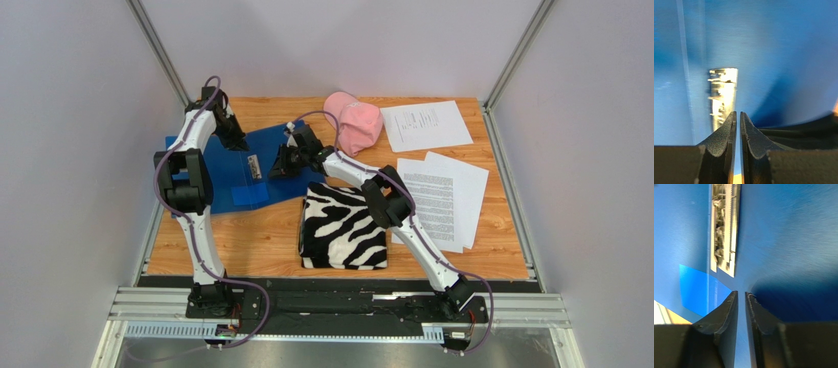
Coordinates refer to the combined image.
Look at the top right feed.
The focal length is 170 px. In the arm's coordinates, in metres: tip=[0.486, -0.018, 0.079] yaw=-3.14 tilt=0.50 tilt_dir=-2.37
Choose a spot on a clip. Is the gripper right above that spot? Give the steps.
Clip: at (722, 91)
Going straight down, the gripper lands at: (719, 85)
Offset right in the picture ≈ 0.004 m
Offset up in the picture ≈ -0.009 m
Picture right, in the arm's axes = (cos(yaw), sin(yaw)) = (cos(-3.14), sin(-3.14)) = (-1.000, -0.002)
Picture up, in the arm's axes = (-sin(yaw), cos(yaw)) = (0.002, -1.000)
Move = offset right · picture right + offset up · picture up = 0.004 · (-1.000, -0.002) + (-0.009) · (0.002, -1.000) = (-0.004, 0.009) m
New position = tip + move = (0.486, -0.018) + (-0.004, 0.009) = (0.482, -0.009) m
Length of the move = √((-0.004)² + 0.009²) = 0.010 m
Lined up (within 0.02 m)? 0.010 < 0.02, so yes
